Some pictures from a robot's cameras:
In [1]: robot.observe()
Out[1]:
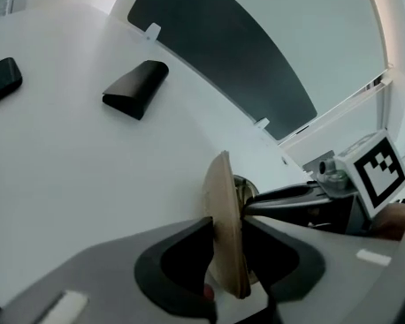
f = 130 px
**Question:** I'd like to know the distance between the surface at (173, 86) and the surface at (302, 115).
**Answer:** Approximately 0.542 metres

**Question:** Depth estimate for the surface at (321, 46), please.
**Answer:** Approximately 0.340 metres

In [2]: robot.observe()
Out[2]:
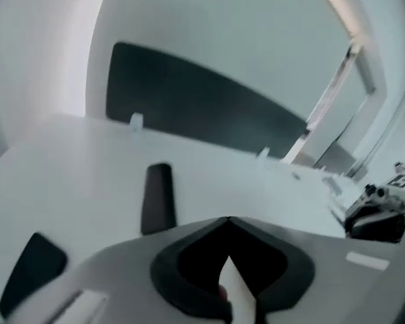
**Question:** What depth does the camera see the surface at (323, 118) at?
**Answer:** Approximately 0.783 metres

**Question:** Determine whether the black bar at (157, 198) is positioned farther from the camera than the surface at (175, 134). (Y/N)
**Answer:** N

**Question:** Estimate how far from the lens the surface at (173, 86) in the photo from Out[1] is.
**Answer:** Approximately 0.288 metres

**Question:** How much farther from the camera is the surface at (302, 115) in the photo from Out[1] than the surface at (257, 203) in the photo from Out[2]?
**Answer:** 0.100 metres

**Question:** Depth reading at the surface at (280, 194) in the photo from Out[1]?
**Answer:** Approximately 0.173 metres

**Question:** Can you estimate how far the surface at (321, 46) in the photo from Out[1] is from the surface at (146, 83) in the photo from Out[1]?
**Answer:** Approximately 0.778 metres

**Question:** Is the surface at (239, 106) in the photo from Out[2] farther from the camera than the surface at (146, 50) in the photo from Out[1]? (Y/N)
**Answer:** Y

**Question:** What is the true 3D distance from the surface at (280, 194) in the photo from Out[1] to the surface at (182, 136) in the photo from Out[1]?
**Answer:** Approximately 0.187 metres

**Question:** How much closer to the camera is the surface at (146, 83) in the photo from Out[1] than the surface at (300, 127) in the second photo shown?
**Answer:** 0.315 metres

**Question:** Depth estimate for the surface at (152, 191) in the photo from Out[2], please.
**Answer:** Approximately 0.270 metres

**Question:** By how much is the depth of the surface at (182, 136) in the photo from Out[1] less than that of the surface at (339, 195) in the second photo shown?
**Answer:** 0.353 metres

